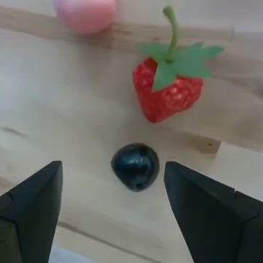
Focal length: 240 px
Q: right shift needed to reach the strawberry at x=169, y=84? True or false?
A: True
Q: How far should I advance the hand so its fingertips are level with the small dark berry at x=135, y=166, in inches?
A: Approx. 0.6 inches
